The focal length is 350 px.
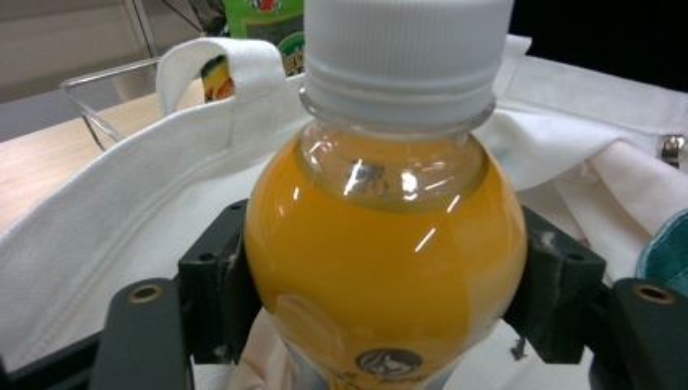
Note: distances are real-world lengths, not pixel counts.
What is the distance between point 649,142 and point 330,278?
0.790ft

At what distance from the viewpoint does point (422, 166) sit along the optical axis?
6.4 cm

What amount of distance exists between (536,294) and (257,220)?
0.062 m

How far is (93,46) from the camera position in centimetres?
125.0

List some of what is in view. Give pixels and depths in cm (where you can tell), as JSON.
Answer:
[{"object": "white tote bag", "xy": [122, 213]}, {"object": "orange-juice bottle", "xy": [385, 262], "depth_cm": 5.9}]

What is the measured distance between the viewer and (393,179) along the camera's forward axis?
0.205 feet

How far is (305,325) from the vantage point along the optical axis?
67mm

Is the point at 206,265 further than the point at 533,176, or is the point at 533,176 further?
the point at 533,176

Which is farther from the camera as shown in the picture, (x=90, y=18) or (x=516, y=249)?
(x=90, y=18)

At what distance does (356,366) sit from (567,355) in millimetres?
46

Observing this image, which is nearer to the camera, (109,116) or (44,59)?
(109,116)

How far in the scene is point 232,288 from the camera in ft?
0.243

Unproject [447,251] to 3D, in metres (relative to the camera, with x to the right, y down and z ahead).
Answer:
(0.018, 0.009, 0.060)

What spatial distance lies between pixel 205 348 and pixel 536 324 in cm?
7.2

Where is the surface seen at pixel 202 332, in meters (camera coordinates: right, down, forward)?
(-0.030, 0.029, 0.073)

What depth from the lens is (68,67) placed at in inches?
48.24

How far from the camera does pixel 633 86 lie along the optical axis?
212 millimetres

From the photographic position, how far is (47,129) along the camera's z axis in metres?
0.367
